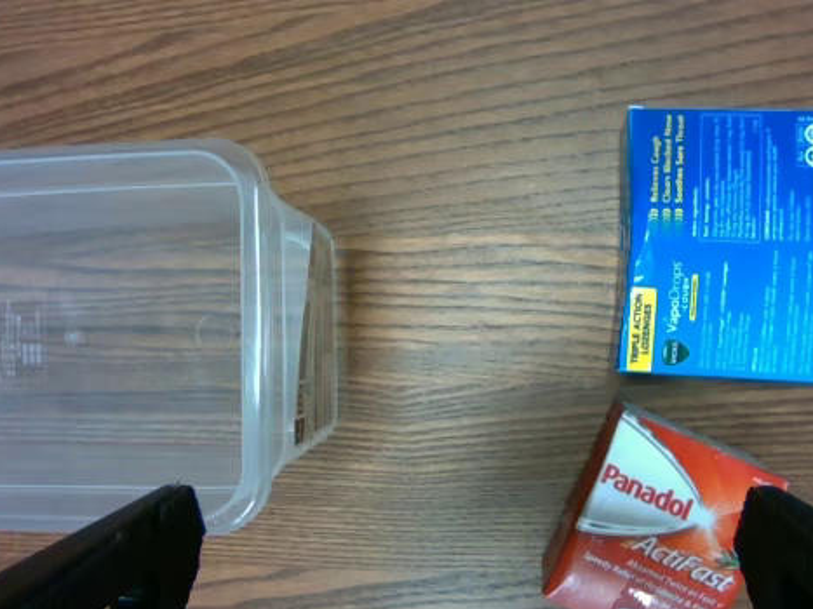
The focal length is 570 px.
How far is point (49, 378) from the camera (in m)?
0.308
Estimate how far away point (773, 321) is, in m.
0.225
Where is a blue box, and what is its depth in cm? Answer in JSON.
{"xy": [728, 185], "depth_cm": 23.0}
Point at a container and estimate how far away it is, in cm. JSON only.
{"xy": [124, 336], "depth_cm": 30.2}
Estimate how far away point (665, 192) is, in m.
0.233
